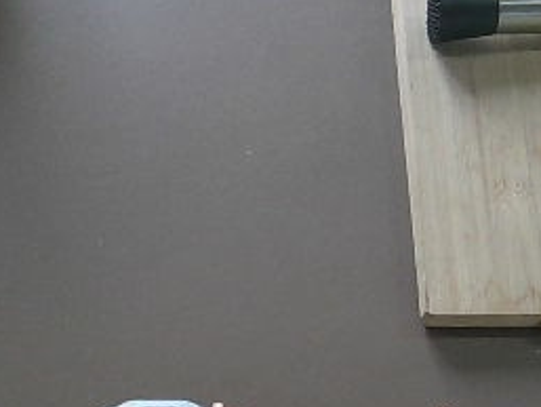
Question: How much distance separates the camera from point 533,30? In centimetres, please.
Answer: approx. 58.3 centimeters

Question: How far is point 81,260 from where the picture was taken? In centimetres, please.
Answer: approx. 53.1 centimeters

Question: What's the depth of point 487,123 in this frame? In centimetres, please.
Answer: approx. 56.3 centimeters

